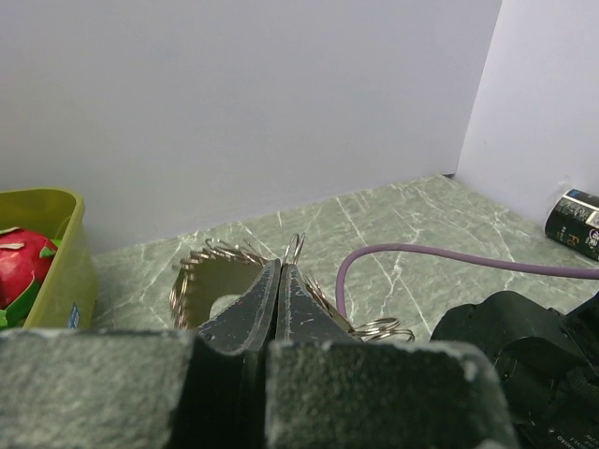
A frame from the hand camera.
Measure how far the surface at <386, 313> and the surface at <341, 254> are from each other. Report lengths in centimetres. 15.6 cm
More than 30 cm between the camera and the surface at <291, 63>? yes
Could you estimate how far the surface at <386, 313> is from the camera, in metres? 0.553 m
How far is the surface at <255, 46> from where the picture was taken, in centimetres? 60.8 cm
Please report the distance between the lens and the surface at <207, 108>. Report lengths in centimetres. 62.6 cm
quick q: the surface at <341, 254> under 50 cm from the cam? no
